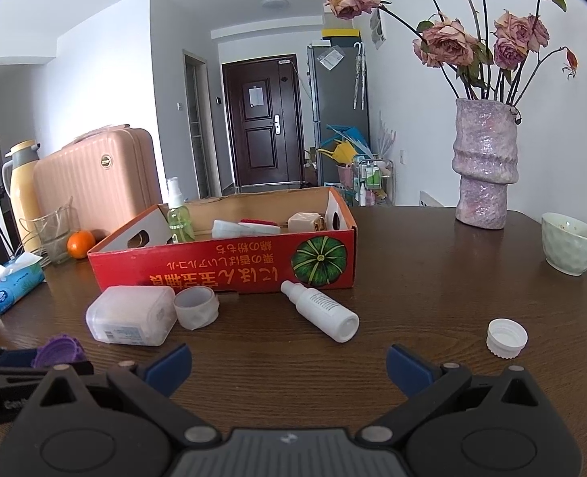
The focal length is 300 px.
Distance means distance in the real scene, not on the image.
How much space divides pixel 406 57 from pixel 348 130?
3.581ft

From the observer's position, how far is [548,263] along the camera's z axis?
1.129ft

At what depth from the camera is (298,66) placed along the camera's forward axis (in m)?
4.146

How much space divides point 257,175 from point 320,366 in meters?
4.815

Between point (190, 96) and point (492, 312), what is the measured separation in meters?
3.961

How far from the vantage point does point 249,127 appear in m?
4.578

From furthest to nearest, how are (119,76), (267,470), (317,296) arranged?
1. (119,76)
2. (317,296)
3. (267,470)

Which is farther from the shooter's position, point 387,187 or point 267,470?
point 387,187

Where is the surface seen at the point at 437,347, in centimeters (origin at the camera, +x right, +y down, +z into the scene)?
(12.6, 9.1, 22.7)

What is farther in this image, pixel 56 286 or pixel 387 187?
pixel 387 187

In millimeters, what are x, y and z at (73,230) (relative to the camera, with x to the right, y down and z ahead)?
(-493, -35, 543)

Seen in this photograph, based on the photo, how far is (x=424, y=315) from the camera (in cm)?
27.1

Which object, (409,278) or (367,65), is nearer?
(409,278)

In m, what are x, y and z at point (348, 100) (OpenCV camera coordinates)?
(0.549, -1.405, 2.778)

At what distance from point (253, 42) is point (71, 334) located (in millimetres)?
4947

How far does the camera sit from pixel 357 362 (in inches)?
8.80

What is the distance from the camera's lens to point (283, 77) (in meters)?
4.238

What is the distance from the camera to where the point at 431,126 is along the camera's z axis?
1.238 metres

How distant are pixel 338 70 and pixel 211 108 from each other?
2.014m

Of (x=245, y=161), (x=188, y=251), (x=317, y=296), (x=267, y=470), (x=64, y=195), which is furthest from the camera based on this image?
(x=245, y=161)

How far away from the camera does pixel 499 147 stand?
1.362 ft

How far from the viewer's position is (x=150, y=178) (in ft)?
2.000

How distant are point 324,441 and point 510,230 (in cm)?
60.8
